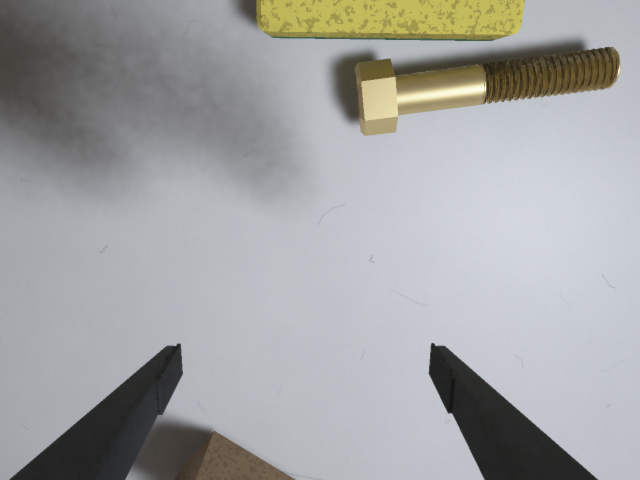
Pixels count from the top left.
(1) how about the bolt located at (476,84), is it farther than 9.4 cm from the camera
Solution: yes
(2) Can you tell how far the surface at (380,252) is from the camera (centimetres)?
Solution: 22.0 cm
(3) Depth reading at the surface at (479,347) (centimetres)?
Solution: 23.5 cm
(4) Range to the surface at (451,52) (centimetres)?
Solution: 19.1 cm
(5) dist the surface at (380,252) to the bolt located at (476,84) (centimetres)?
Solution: 8.5 cm
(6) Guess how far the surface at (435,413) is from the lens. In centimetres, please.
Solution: 24.9 cm
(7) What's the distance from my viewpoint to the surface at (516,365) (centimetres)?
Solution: 23.7 cm
